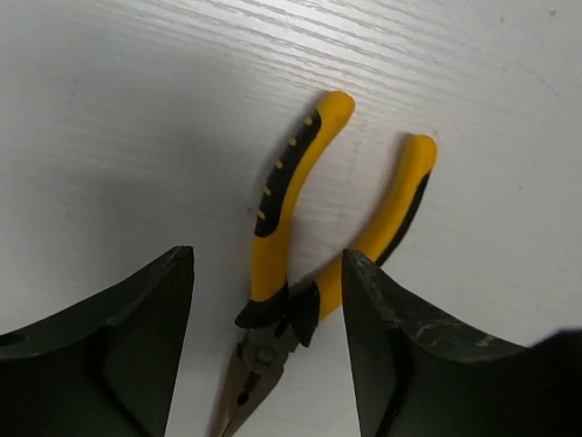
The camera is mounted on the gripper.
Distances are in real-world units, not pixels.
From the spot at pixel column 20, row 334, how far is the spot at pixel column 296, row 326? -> 12 cm.
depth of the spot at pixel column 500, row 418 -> 5 cm.
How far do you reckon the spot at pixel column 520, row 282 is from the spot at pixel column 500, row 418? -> 18 cm.
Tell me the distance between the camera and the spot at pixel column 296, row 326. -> 19 cm.
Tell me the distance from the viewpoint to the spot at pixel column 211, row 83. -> 16 cm.
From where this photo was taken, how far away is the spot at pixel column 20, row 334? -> 8 cm.
